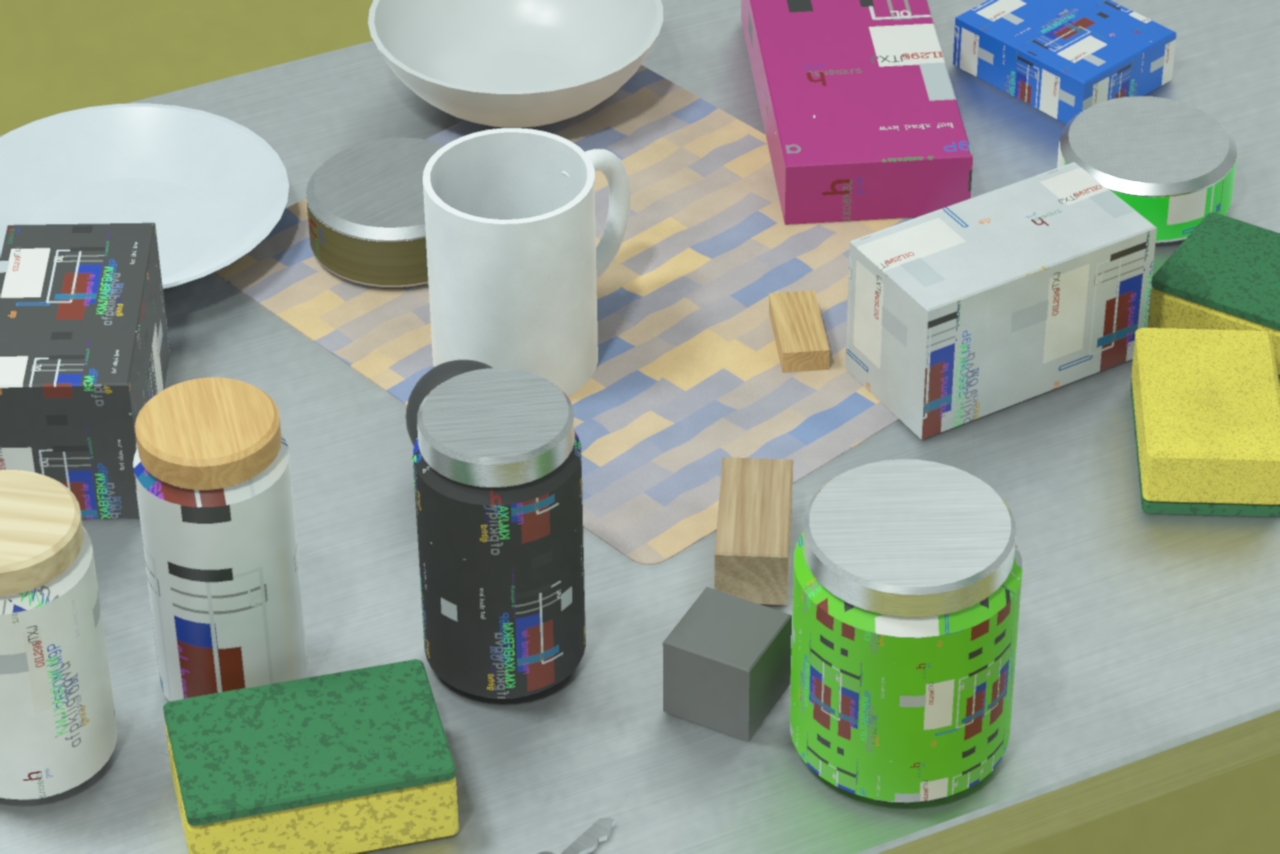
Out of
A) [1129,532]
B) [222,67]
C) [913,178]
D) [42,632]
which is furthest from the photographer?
[222,67]

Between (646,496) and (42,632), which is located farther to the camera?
(646,496)

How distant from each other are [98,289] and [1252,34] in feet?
2.13

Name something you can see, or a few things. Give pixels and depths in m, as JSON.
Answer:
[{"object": "sponge", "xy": [1206, 422], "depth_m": 1.508}, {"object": "bowl", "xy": [515, 53], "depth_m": 1.806}]

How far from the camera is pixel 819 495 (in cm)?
134.7

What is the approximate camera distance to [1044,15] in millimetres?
1784

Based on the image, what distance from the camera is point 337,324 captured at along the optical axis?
1.63 m

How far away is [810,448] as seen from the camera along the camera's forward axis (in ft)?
5.08

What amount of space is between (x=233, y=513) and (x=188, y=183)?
40.6 cm

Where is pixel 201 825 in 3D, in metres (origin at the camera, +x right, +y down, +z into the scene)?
(-0.166, 0.151, 1.323)

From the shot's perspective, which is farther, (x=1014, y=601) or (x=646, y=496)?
(x=646, y=496)

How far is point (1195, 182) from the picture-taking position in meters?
1.66

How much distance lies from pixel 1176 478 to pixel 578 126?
1.334ft

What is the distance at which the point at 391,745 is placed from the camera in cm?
134.8

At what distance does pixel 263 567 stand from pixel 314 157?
16.57 inches

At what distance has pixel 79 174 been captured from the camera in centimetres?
171.5

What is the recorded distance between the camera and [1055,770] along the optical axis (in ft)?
4.55

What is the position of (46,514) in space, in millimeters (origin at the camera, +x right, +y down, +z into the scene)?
(-225, 33, 1326)
